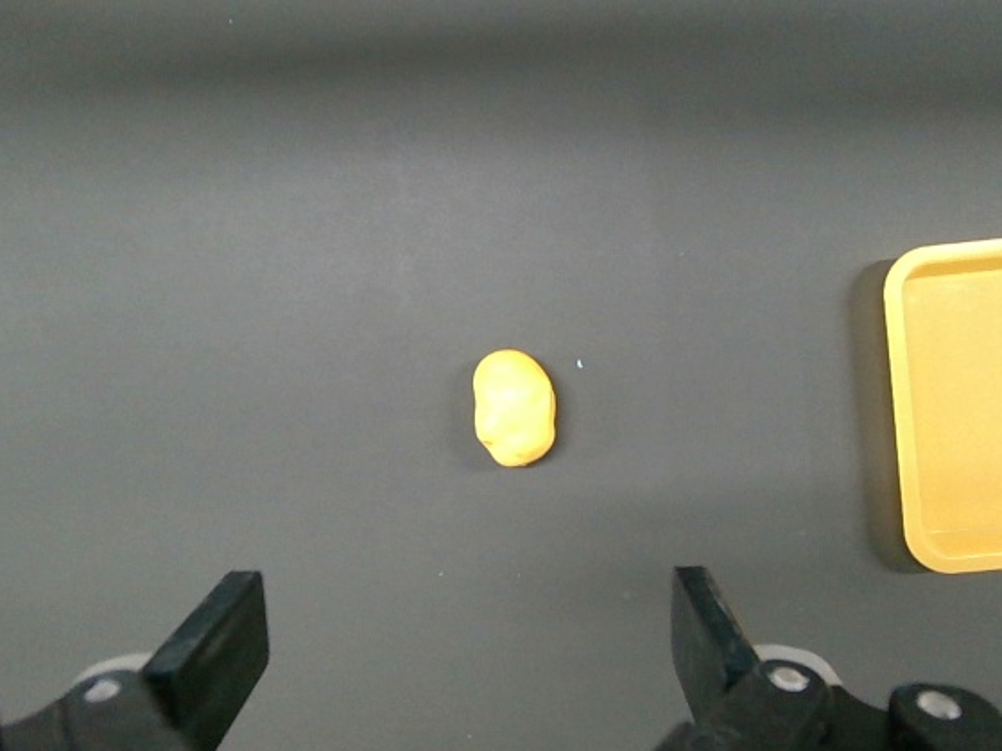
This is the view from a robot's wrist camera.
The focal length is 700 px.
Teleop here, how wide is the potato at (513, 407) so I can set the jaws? About 6.8 cm.
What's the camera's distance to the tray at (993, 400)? It's 57.6 cm away.
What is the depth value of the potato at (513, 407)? Maybe 54.8 cm.
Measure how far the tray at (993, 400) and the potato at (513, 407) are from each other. Best guess: 40.2 cm.
